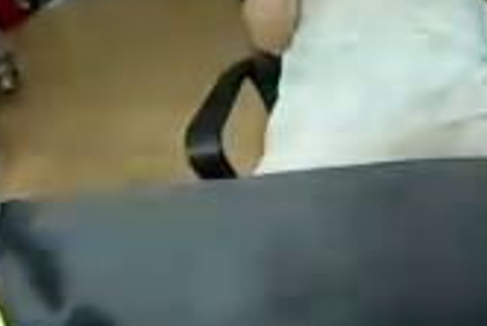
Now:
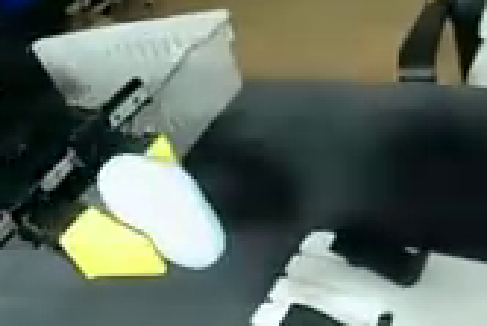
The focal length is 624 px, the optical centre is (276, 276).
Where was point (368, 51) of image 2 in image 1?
hidden
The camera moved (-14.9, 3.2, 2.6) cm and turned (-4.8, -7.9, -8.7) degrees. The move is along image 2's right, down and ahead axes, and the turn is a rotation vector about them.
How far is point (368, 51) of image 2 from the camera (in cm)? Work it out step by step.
In image 1: hidden, so can't triangulate
Depth by eye ≈ 199.9 cm
